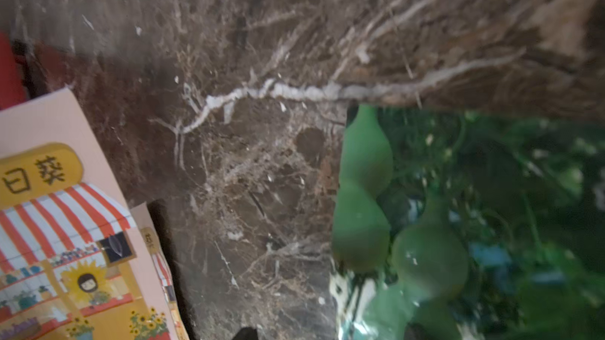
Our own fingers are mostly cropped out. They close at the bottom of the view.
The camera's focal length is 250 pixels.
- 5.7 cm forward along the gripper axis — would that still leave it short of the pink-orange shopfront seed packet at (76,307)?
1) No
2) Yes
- 1
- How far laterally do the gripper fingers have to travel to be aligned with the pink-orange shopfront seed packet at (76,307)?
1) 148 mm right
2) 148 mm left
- 2
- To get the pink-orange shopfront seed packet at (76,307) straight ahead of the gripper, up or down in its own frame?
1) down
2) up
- 1
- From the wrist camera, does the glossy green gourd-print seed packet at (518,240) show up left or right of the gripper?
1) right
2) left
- 1
